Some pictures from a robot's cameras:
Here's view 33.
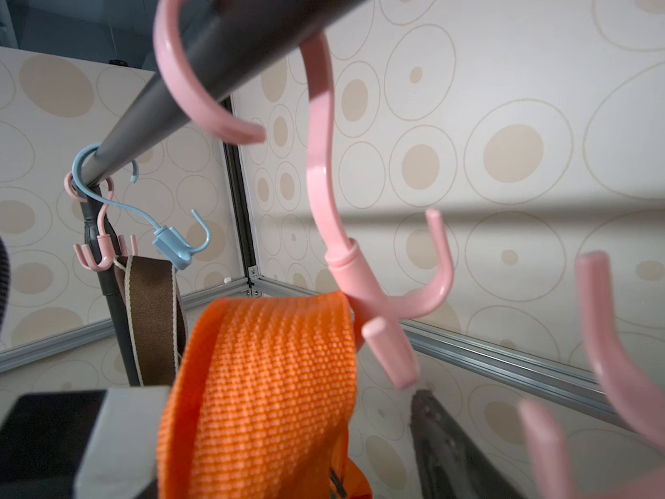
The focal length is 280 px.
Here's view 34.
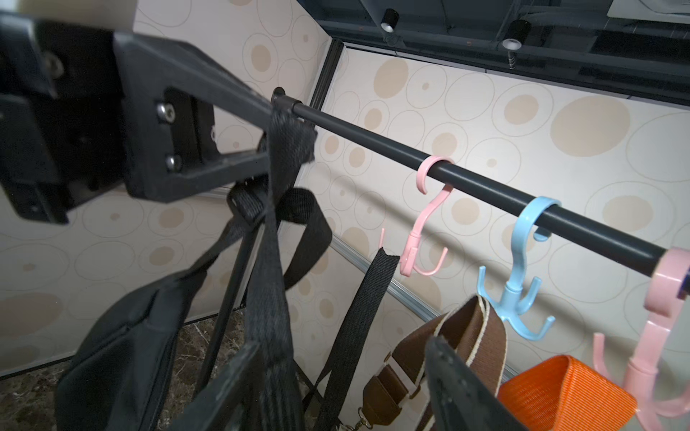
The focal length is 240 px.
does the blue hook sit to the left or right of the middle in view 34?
right
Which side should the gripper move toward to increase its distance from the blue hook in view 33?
right
